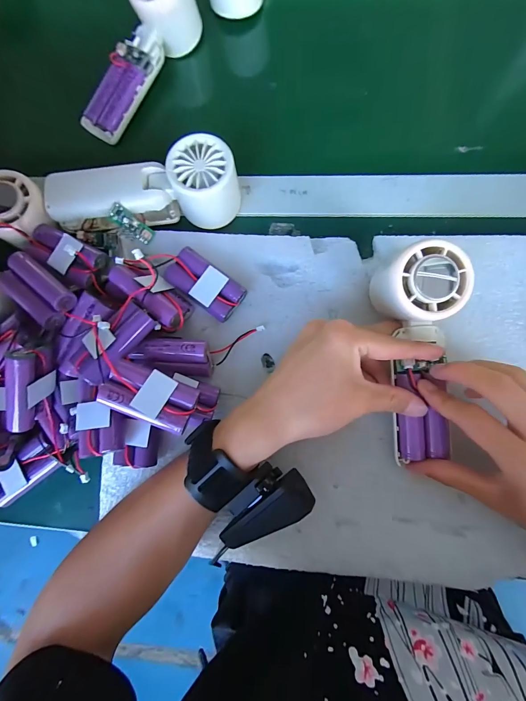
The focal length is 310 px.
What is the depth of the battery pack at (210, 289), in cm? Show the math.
Opposite edges: (168, 265), (232, 313)
Actual size ≈ 7.0 cm
Size in pixels = √((232 − 168)² + (313 − 265)²) = 80 px
Depth = focal length × actual size ÷ size in pixels = 310 × 7.0 ÷ 80 = 27.1 cm
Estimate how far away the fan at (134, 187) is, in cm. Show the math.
Opposite edges: (44, 182), (239, 182)
Actual size ≈ 17.1 cm
Size in pixels = 239 − 44 = 195 px
Depth = focal length × actual size ÷ size in pixels = 310 × 17.1 ÷ 195 = 27.2 cm
